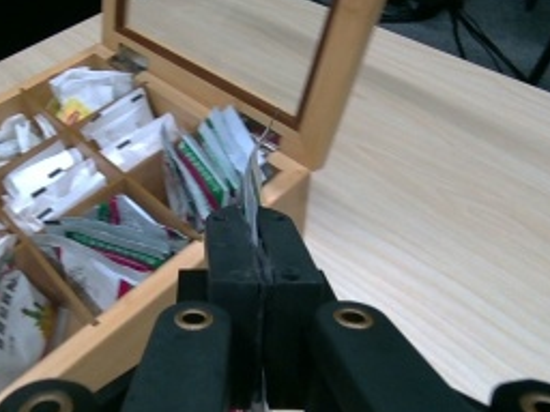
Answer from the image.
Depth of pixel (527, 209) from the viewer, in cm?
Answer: 36.9 cm
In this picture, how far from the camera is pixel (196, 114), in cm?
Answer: 32.0 cm
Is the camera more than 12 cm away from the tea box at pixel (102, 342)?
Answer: Yep
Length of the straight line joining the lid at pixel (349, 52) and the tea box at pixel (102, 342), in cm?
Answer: 19.2 cm
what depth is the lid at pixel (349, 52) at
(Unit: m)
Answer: 0.252 m
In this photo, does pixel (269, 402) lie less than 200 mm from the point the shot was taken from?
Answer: Yep
